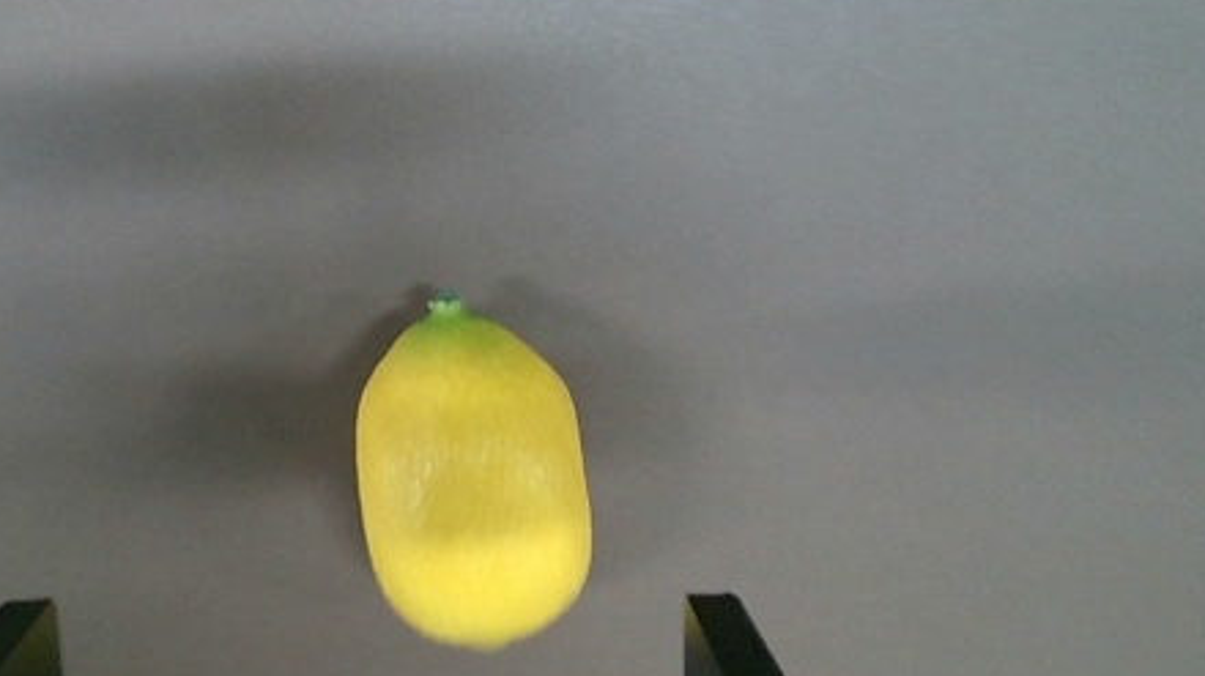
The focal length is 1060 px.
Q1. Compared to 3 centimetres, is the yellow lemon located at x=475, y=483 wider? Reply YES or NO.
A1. YES

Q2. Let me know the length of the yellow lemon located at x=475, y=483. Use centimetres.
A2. I'd put the yellow lemon located at x=475, y=483 at 9.2 centimetres.

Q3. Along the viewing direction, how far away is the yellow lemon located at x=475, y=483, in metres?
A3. About 0.259 metres from the camera.

